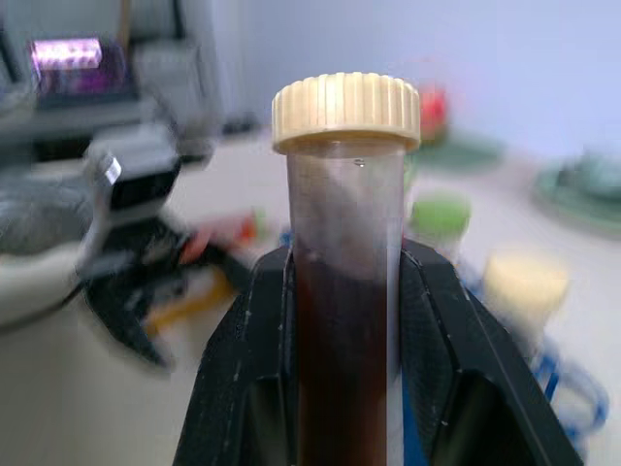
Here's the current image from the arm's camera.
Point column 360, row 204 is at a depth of 3.0 inches.
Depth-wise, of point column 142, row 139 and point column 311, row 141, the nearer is point column 311, row 141.
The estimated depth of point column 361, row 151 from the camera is 3.0 inches.
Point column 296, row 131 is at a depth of 3.0 inches.
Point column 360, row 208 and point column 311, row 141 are 0.7 inches apart.
